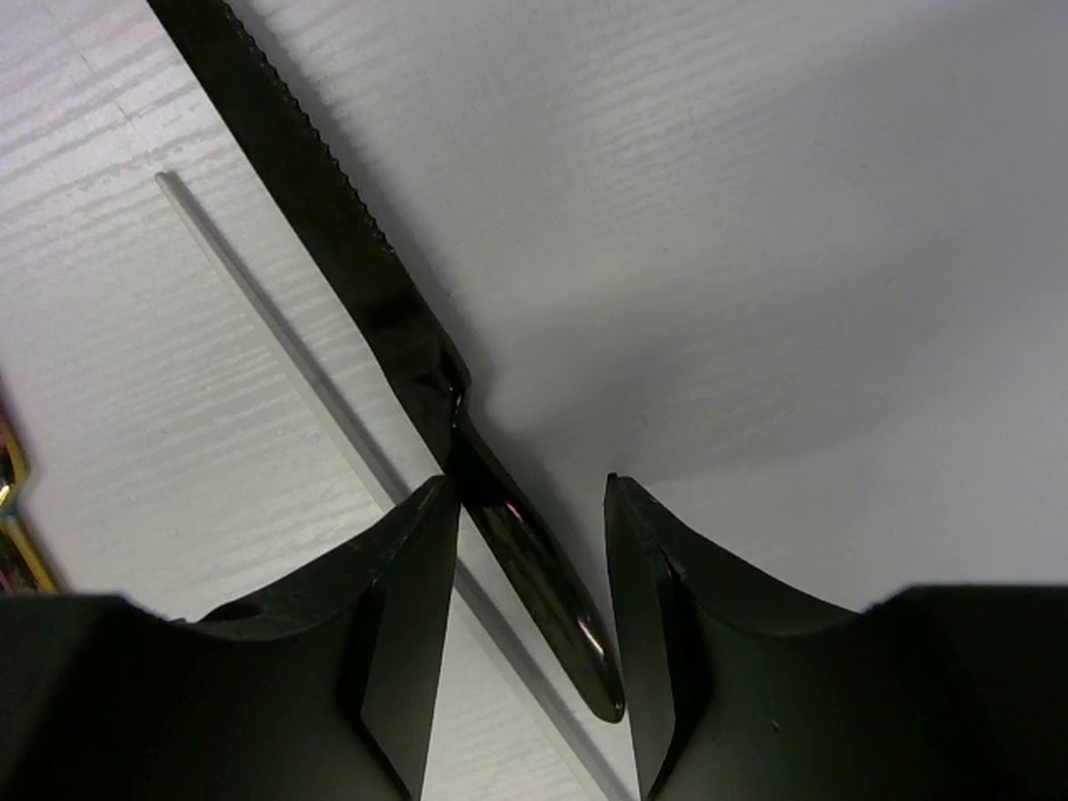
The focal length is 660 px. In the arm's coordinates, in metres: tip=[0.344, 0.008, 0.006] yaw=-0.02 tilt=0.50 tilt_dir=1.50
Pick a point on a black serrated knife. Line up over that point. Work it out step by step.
Black serrated knife: pixel (269, 124)
Where the gripper would land: (528, 489)
Offset right in the image ≈ -0.048 m
Offset up in the image ≈ 0.077 m
Image right, in the arm's axes = (cos(yaw), sin(yaw)) = (cos(-0.02), sin(-0.02)) = (1.000, -0.020)
Image up, in the arm's axes = (-sin(yaw), cos(yaw)) = (0.020, 1.000)
Move = offset right × image right + offset up × image up = -0.048 × (1.000, -0.020) + 0.077 × (0.020, 1.000) = (-0.046, 0.078) m
Goal = tip + move = (0.344, 0.008) + (-0.046, 0.078) = (0.298, 0.086) m
Distance to move = √((-0.046)² + 0.078²) = 0.091 m
Lined up before moving (within 0.02 m)? 0.091 ≥ 0.02, so no
